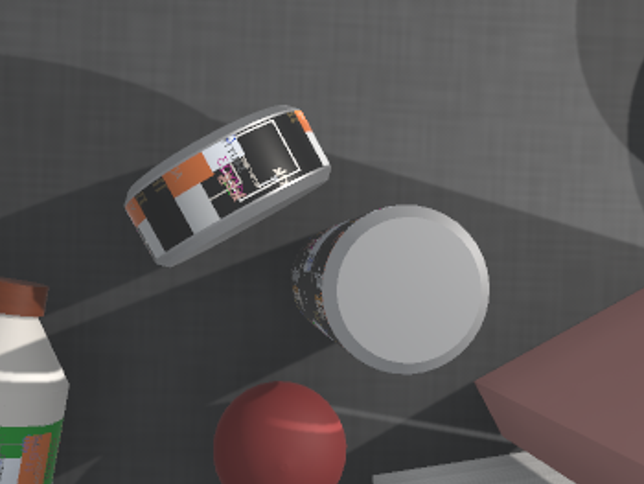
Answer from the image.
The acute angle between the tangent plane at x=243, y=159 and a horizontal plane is 11°.
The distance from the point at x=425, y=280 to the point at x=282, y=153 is 3.3 inches.
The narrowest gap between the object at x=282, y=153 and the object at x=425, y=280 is 0.7 inches.
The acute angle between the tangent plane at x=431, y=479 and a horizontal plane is 90°.
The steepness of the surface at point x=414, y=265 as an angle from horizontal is 0°.
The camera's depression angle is 83°.
